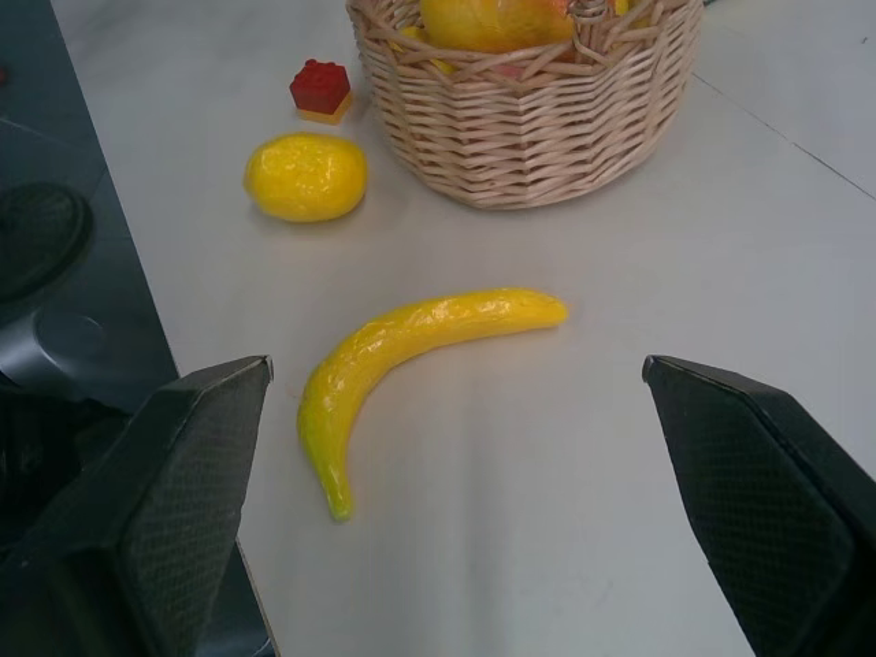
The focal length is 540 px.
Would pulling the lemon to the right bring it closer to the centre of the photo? yes
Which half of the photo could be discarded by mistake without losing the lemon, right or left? right
